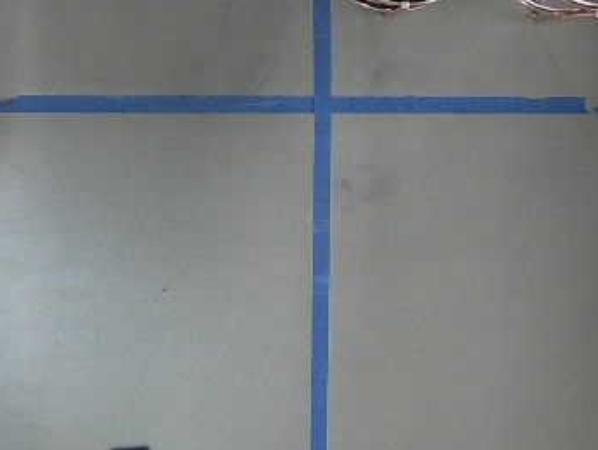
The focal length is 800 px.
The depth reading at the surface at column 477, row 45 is 449 millimeters.
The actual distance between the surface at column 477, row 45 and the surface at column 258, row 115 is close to 133 millimeters.
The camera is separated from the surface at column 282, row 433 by 501 millimeters.
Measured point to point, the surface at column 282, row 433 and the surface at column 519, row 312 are 162 millimeters apart.
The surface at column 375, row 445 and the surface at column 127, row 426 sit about 152 millimeters from each other.
